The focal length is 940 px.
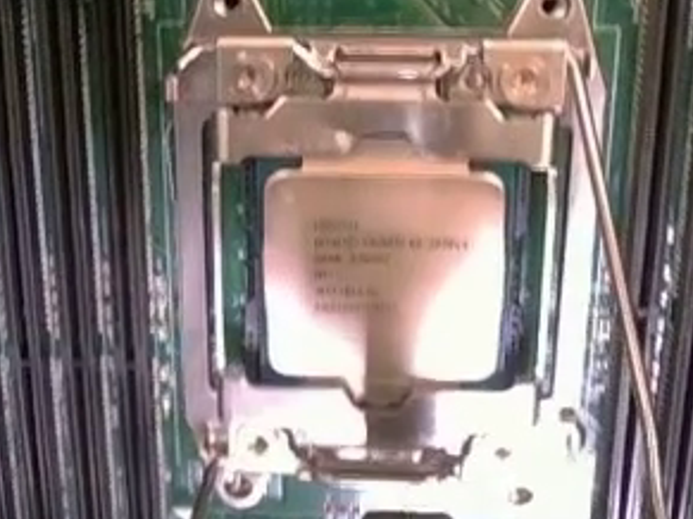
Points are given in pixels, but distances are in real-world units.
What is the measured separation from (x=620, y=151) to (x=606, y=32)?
2.1cm

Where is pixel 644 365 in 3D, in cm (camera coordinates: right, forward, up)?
(5.6, 17.6, -2.0)

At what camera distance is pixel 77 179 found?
16.9cm

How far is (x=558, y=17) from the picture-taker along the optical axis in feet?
0.528

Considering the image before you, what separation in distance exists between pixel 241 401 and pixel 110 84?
6.3cm

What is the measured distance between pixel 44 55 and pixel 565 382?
0.112 m

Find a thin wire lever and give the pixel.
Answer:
(634, 351)

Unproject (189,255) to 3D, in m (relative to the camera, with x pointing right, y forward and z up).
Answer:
(-0.029, 0.175, 0.001)

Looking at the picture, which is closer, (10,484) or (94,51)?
(94,51)

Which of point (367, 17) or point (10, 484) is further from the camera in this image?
point (10, 484)

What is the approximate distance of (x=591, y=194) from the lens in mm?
167

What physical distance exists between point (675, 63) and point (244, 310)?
88 mm

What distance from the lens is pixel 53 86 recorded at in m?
0.165

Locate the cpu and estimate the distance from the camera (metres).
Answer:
(384, 279), 0.168 metres

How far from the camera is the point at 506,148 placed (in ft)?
0.527

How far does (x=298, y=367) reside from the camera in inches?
6.85

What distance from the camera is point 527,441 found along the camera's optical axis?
18.0 cm

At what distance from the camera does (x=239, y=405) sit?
0.177 meters
